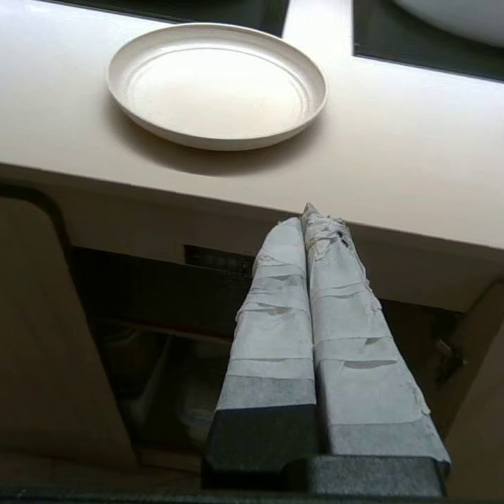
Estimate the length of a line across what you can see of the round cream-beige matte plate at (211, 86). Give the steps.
Real size: about 19.3 cm
Edge pixels: (108, 77), (326, 97)
Size in the image = sqrt((326 - 108)^2 + (97 - 77)^2) = 219 px
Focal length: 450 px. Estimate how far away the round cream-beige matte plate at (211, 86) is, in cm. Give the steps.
Distance = focal length * real size / size in the image = 450 * 19.3 / 219 = 39.7 cm
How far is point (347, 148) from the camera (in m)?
0.396
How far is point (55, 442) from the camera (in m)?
0.886
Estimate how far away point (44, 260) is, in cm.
41.8
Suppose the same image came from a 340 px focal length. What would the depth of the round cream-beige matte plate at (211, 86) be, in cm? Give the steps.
Distance = focal length * real size / size in the image = 340 * 19.3 / 219 = 30.0 cm
